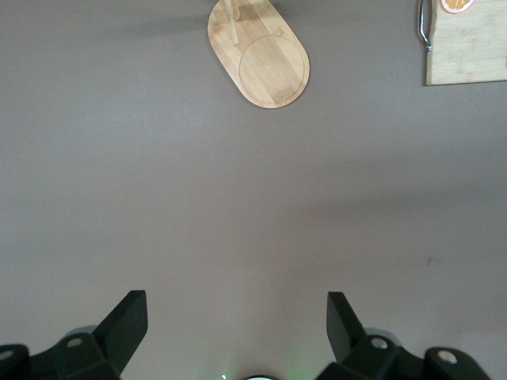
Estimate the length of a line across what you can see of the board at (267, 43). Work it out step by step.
Physical size ≈ 13.5 cm
Endpoints: (227, 71), (289, 28)
Size in the image = √((289 − 227)² + (71 − 28)²) = 75 px
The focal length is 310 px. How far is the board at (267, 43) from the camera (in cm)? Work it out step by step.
Distance = focal length × physical size / size in the image = 310 × 13.5 / 75 = 55.8 cm
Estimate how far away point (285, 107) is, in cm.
58.1
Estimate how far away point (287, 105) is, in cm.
58.0
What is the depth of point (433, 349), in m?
0.10
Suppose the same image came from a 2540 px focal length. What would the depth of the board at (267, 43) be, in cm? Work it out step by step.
Distance = focal length × physical size / size in the image = 2540 × 13.5 / 75 = 457.2 cm
